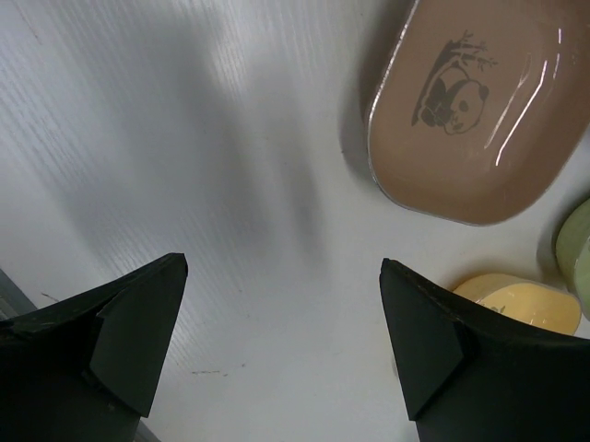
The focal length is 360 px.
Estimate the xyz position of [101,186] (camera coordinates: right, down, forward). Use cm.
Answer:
(-10.4, -2.1, 19.4)

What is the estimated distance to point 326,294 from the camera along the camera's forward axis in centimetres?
26.7

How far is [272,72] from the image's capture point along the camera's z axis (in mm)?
191

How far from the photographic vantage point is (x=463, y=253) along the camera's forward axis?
0.938 ft

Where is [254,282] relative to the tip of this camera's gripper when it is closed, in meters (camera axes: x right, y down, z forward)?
(-0.021, 0.023, 0.097)

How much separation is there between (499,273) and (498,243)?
33 millimetres

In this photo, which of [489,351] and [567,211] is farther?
[567,211]

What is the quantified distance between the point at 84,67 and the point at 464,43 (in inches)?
8.09

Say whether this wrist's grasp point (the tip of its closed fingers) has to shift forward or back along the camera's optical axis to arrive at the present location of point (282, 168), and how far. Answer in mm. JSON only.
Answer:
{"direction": "forward", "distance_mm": 66}

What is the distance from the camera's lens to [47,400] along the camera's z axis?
0.070 meters

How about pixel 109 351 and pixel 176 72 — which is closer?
pixel 109 351

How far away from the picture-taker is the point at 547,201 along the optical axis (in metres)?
0.286

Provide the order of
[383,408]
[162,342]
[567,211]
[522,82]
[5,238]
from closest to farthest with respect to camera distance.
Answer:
[162,342]
[5,238]
[522,82]
[567,211]
[383,408]

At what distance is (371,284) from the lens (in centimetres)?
27.5

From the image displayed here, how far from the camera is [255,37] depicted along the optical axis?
0.181 m

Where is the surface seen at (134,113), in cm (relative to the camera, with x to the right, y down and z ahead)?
(-8.2, -5.6, 18.3)

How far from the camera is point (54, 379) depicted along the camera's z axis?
0.071 metres

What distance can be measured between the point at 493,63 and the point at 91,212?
253mm

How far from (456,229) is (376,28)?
0.157 metres

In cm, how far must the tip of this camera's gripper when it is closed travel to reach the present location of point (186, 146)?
9.2

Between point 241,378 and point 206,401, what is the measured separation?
0.035m

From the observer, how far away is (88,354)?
8.3 centimetres

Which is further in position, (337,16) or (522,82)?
(522,82)

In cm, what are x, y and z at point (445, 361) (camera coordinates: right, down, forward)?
(3.5, 3.2, 8.4)

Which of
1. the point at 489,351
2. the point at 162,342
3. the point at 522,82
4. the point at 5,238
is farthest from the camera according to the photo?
the point at 522,82

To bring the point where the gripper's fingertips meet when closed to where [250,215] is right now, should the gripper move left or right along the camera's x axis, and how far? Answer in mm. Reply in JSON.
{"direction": "left", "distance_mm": 21}

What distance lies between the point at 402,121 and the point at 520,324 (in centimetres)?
16.6
